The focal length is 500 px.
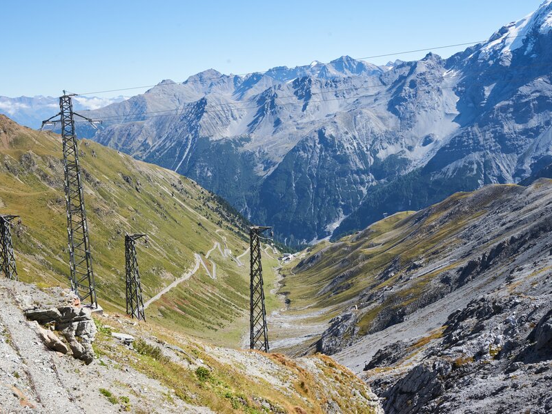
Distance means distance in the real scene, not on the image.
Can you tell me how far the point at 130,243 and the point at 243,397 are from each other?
1590 inches

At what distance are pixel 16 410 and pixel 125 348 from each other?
12.1 meters

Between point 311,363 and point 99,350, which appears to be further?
point 311,363

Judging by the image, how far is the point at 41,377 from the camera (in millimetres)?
23360

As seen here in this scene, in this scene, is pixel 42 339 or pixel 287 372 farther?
pixel 287 372

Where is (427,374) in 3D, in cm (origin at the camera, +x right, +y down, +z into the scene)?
(1782, 1968, 5798)

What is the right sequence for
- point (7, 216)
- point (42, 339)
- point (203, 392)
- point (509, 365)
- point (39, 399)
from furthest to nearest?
point (7, 216) > point (509, 365) > point (203, 392) > point (42, 339) > point (39, 399)

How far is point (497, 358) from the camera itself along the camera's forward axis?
56479 millimetres

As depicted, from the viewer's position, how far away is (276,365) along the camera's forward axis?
45.7 meters

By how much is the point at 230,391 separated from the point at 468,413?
76.9 ft

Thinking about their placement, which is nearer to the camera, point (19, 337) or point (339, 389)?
point (19, 337)

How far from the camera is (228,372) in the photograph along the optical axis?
37.3 m

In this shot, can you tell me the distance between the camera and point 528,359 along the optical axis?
51702mm

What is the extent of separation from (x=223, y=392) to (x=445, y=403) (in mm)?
27483

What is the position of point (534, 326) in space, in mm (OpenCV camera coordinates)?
(30429, 14014, 57780)

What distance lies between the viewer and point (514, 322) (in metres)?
60.9

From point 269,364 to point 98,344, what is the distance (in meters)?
18.8

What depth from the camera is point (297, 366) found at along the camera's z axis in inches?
1871

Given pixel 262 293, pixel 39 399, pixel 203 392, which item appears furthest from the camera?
pixel 262 293

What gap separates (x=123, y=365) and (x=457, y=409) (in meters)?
32.6

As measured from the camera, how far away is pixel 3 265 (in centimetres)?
7424

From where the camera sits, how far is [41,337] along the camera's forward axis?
2631cm

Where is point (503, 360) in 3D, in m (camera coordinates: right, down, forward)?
(25.27, 17.06, 54.61)
